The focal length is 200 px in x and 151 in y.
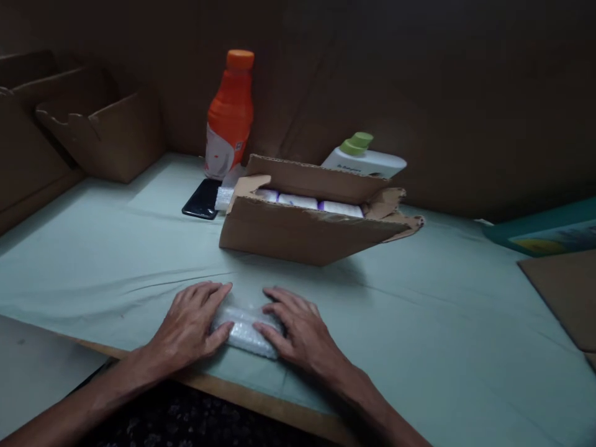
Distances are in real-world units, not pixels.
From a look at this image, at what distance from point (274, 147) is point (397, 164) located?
0.835 feet

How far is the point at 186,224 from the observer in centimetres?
36.5

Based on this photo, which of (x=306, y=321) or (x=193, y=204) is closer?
(x=306, y=321)

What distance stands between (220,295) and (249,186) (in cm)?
21.4

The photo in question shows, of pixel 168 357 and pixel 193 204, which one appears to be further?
pixel 193 204

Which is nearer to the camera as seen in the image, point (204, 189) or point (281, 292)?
point (281, 292)

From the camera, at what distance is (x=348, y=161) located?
0.47 metres

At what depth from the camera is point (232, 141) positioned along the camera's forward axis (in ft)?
1.27

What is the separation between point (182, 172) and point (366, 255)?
1.676 feet

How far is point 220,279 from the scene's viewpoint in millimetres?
322

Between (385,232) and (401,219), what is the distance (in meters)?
0.04

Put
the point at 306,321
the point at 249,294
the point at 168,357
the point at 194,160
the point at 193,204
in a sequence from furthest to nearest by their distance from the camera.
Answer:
the point at 194,160 → the point at 193,204 → the point at 249,294 → the point at 306,321 → the point at 168,357

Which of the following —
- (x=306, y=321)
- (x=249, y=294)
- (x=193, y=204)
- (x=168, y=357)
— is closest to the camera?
(x=168, y=357)

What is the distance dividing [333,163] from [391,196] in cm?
18.0

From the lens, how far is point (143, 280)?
263 millimetres

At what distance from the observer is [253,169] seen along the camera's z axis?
1.006 ft

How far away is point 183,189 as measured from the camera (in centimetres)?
41.9

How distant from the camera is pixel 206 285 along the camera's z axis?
273 mm

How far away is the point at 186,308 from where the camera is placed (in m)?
0.23

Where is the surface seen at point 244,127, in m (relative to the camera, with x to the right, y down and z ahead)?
(-0.102, -0.254, 0.381)

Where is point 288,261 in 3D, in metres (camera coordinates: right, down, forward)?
(-0.021, 0.100, 0.412)

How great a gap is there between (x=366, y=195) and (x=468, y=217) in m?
0.48

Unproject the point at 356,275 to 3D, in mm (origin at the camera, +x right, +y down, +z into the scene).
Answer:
(104, 135, 458)
